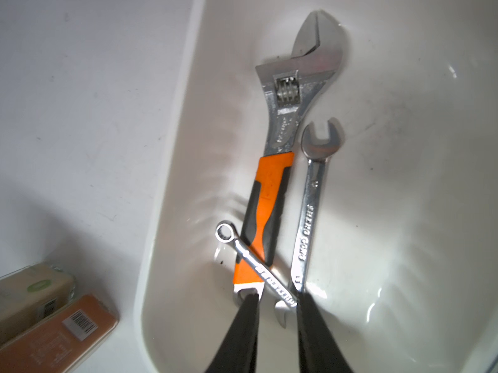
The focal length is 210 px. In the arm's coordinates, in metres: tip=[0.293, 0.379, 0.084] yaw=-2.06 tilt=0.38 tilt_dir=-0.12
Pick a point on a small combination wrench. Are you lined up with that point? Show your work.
Small combination wrench: at (254, 260)
Going straight down, the gripper lands at: (288, 246)
Gap right in the image ≈ -0.023 m
Gap up in the image ≈ -0.006 m
Image right, in the arm's axes = (cos(yaw), sin(yaw)) = (cos(-2.06), sin(-2.06)) = (-0.470, -0.883)
Image up, in the arm's axes = (-sin(yaw), cos(yaw)) = (0.883, -0.470)
Move = gap right × image right + gap up × image up = -0.023 × (-0.470, -0.883) + (-0.006) × (0.883, -0.470) = (0.006, 0.023) m
New position = tip + move = (0.293, 0.379) + (0.006, 0.023) = (0.299, 0.402) m
Distance to move = √(0.006² + 0.023²) = 0.024 m
Lined up (within 0.02 m)? 0.024 ≥ 0.02, so no
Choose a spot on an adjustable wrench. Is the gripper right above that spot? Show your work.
Adjustable wrench: at (272, 194)
Going straight down, the gripper lands at: (288, 246)
Gap right in the image ≈ -0.011 m
Gap up in the image ≈ 0.040 m
Image right, in the arm's axes = (cos(yaw), sin(yaw)) = (cos(-2.06), sin(-2.06)) = (-0.470, -0.883)
Image up, in the arm's axes = (-sin(yaw), cos(yaw)) = (0.883, -0.470)
Move = gap right × image right + gap up × image up = -0.011 × (-0.470, -0.883) + 0.040 × (0.883, -0.470) = (0.040, -0.009) m
New position = tip + move = (0.293, 0.379) + (0.040, -0.009) = (0.333, 0.370) m
Distance to move = √(0.040² + (-0.009)²) = 0.041 m
Lined up (within 0.02 m)? 0.041 ≥ 0.02, so no
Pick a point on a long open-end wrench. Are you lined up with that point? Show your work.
Long open-end wrench: at (312, 194)
Going straight down, the gripper lands at: (288, 246)
Gap right in the image ≈ 0.017 m
Gap up in the image ≈ 0.038 m
Image right, in the arm's axes = (cos(yaw), sin(yaw)) = (cos(-2.06), sin(-2.06)) = (-0.470, -0.883)
Image up, in the arm's axes = (-sin(yaw), cos(yaw)) = (0.883, -0.470)
Move = gap right × image right + gap up × image up = 0.017 × (-0.470, -0.883) + 0.038 × (0.883, -0.470) = (0.026, -0.033) m
New position = tip + move = (0.293, 0.379) + (0.026, -0.033) = (0.319, 0.346) m
Distance to move = √(0.026² + (-0.033)²) = 0.042 m
Lined up (within 0.02 m)? 0.042 ≥ 0.02, so no
